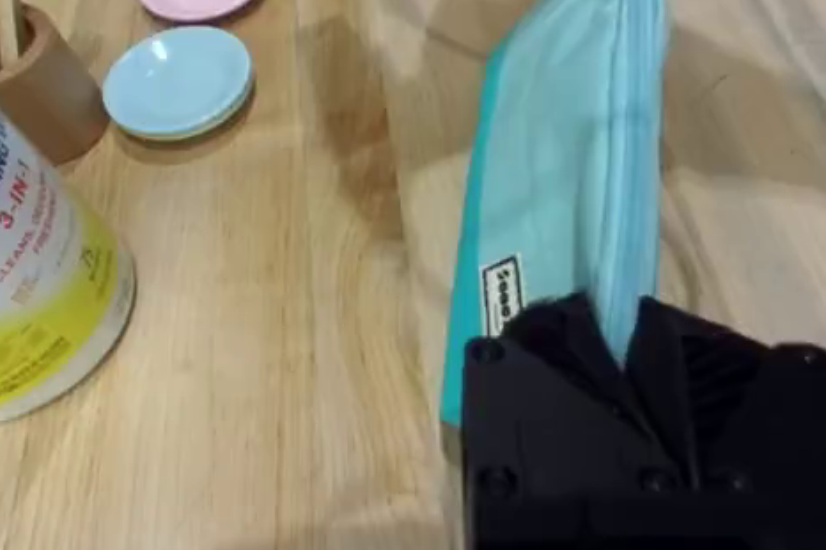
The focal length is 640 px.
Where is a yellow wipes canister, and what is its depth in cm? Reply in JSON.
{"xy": [9, 263], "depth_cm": 22.2}
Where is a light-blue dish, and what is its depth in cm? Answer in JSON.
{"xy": [176, 82], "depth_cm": 35.1}
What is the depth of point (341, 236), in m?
0.310
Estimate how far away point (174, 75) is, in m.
0.354
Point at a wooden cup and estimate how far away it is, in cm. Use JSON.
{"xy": [45, 91], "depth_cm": 31.0}
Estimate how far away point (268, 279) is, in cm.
30.1
